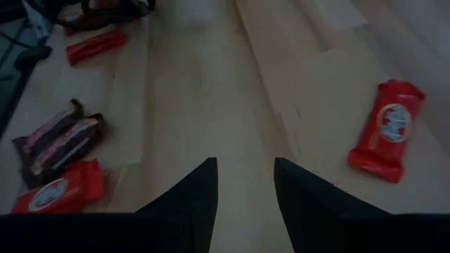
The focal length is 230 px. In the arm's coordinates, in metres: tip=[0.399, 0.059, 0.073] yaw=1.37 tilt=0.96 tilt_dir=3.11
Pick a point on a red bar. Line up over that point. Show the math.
Red bar: pixel (387, 130)
Spot straight below the gripper: (266, 209)
Offset right in the image: about 0.100 m
Offset up in the image: about 0.052 m
Image right, in the arm's axes = (cos(yaw), sin(yaw)) = (cos(1.37), sin(1.37)) = (0.199, 0.980)
Image up, in the arm's axes = (-sin(yaw), cos(yaw)) = (-0.980, 0.199)
Move = offset right * image right + offset up * image up = 0.100 * (0.199, 0.980) + 0.052 * (-0.980, 0.199) = (-0.031, 0.108) m
Goal = tip + move = (0.399, 0.059) + (-0.031, 0.108) = (0.368, 0.167) m
Distance to move = sqrt((-0.031)^2 + 0.108^2) = 0.112 m
Lined up before moving (within 0.02 m)? 0.112 >= 0.02, so no
